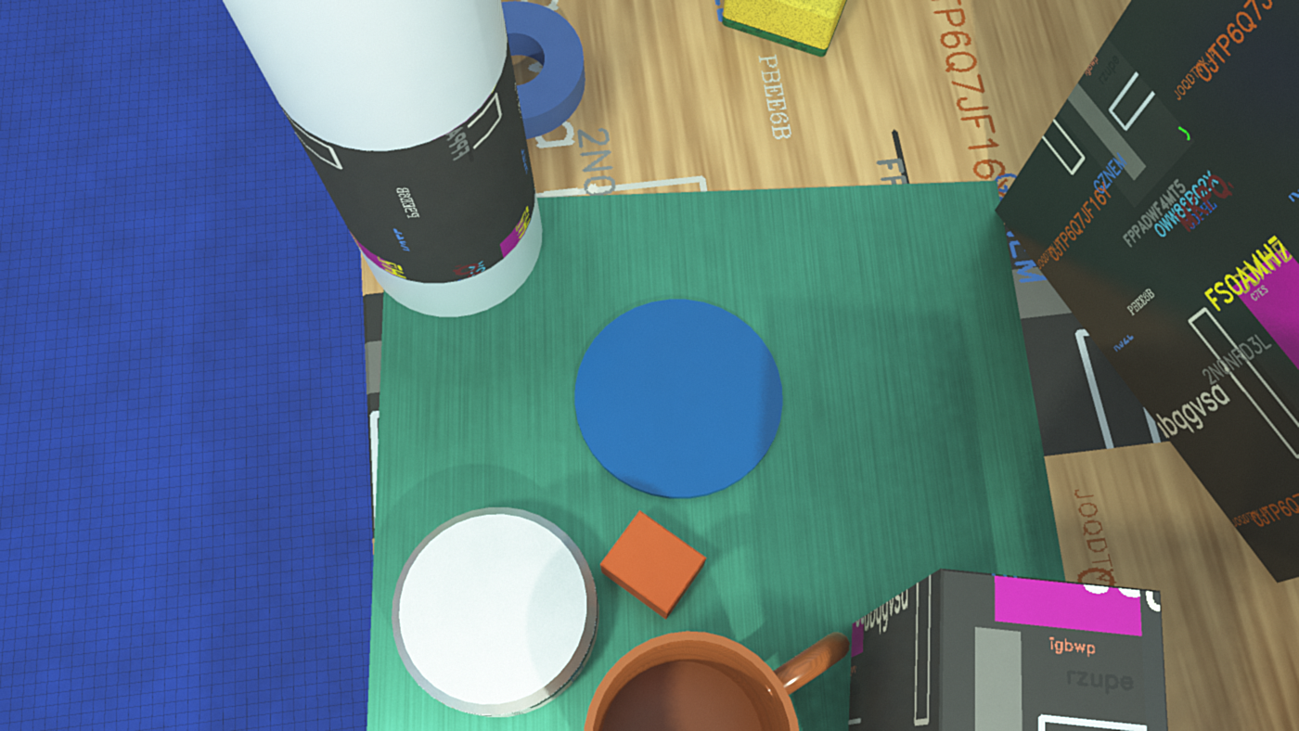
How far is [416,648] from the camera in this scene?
44.6 centimetres

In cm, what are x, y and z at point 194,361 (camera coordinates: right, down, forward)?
(-59.6, -0.5, 143.6)

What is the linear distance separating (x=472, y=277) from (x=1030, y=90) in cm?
31.2

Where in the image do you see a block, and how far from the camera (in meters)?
(652, 564), 0.469 meters

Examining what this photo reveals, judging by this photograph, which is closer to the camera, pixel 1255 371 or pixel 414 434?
pixel 1255 371

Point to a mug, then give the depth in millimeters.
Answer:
(705, 686), 472 millimeters

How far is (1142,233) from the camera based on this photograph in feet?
1.503

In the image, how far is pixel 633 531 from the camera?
0.474m

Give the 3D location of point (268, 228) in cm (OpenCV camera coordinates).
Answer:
(-52.2, -18.7, 150.2)

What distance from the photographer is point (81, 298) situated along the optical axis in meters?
1.465

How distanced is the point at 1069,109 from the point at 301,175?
1.266m

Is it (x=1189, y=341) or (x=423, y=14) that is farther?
(x=1189, y=341)

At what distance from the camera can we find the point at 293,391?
4.669 ft

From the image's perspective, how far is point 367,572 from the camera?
52.97 inches

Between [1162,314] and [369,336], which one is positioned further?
[369,336]

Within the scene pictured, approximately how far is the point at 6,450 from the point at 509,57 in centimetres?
126.5

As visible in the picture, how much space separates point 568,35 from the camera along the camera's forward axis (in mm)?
566

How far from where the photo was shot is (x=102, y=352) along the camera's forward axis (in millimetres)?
1439

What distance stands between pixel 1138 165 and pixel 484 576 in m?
0.314
